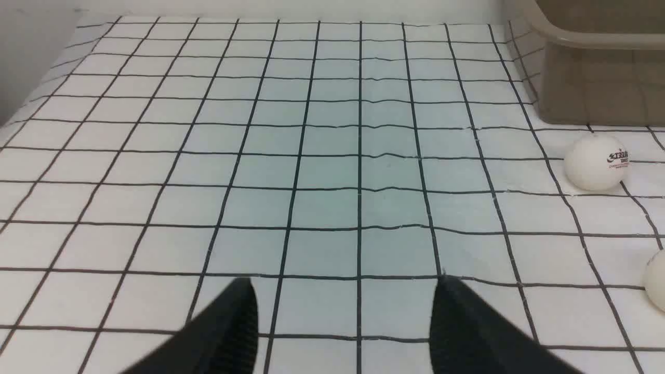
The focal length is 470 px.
The logo ball at pixel 596,162 sits 32.2cm from the camera.
Out of the spot at 279,169 and the spot at 604,357, the one further from the camera is the spot at 279,169.
Relative to the camera, the spot at 511,224 sits at a depth of 31.6cm.
Of the spot at 33,130 and the spot at 200,261, the camera is farther from the spot at 33,130.
